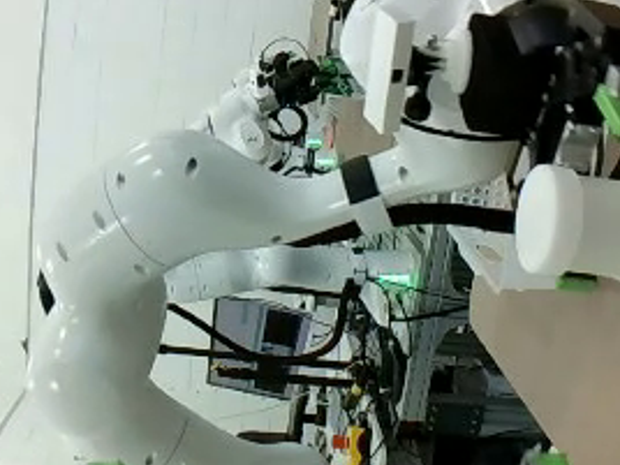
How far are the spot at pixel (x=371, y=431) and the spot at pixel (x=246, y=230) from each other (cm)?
I'd say 158.9 cm.
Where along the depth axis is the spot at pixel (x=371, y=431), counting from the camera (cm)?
Roughly 209.6 cm.
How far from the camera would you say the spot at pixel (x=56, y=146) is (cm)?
Its depth is about 408.3 cm.
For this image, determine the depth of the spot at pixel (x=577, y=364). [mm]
704 mm from the camera.
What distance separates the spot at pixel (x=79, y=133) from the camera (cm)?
The spot at pixel (x=79, y=133) sits about 408.3 cm away.
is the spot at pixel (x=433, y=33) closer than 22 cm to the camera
no
